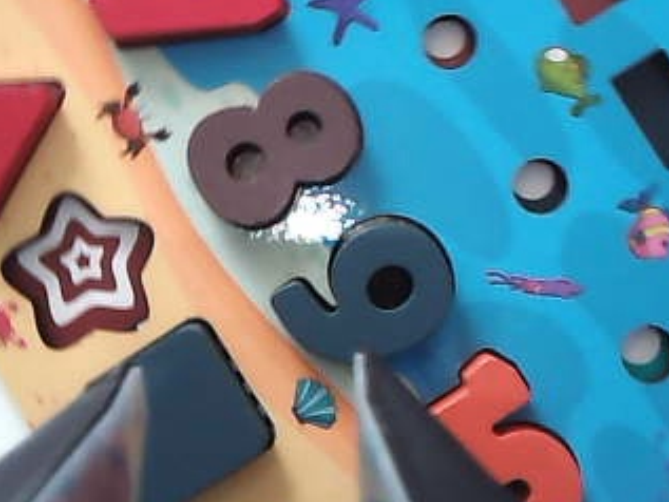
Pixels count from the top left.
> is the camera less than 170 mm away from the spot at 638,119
no
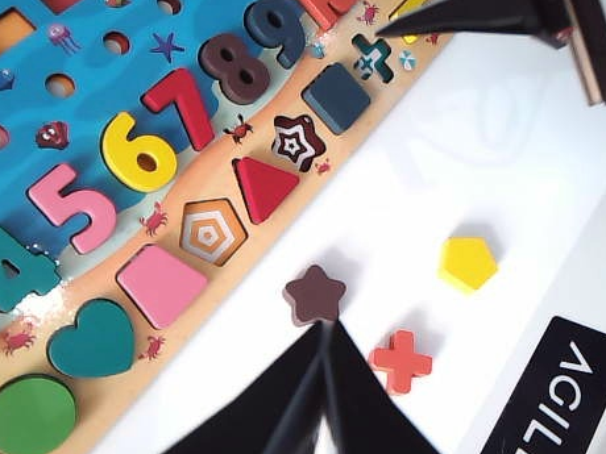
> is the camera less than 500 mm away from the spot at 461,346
yes
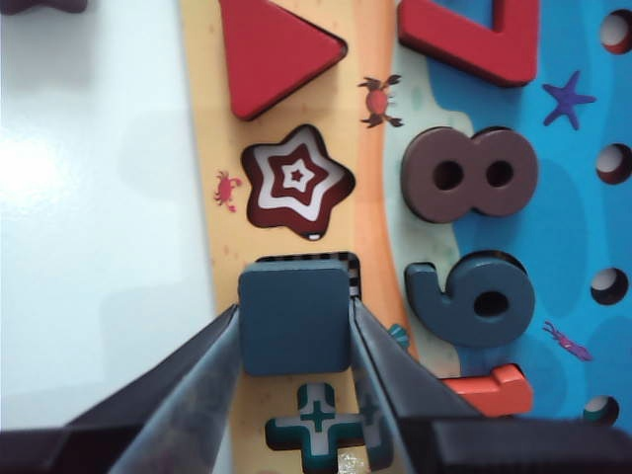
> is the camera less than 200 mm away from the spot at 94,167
yes
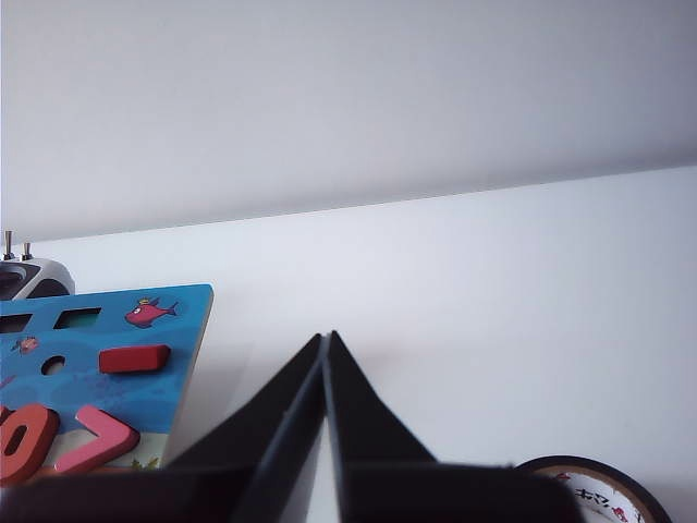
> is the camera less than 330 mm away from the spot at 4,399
yes
